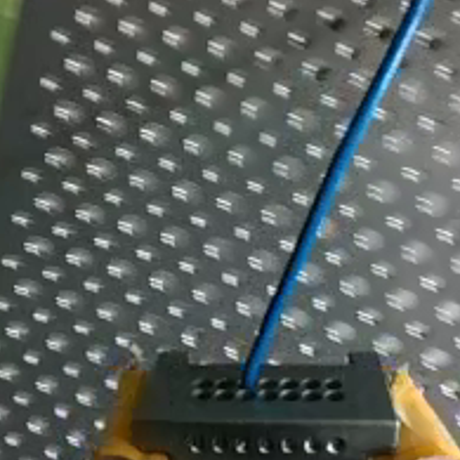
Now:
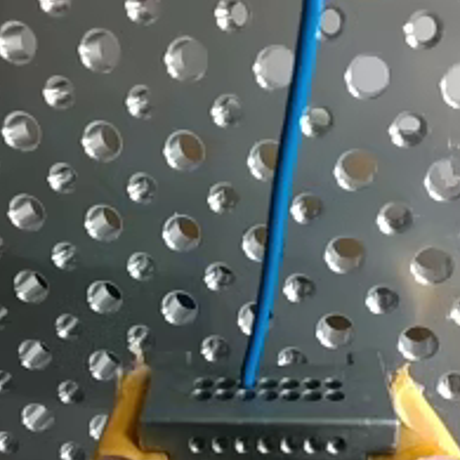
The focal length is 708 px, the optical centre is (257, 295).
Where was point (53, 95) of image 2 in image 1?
hidden
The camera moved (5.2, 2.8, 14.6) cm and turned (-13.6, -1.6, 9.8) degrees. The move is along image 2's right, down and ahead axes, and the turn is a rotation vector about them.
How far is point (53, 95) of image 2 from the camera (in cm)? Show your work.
Same point in image 1: hidden, so can't triangulate
Depth by eye ≈ 16.7 cm
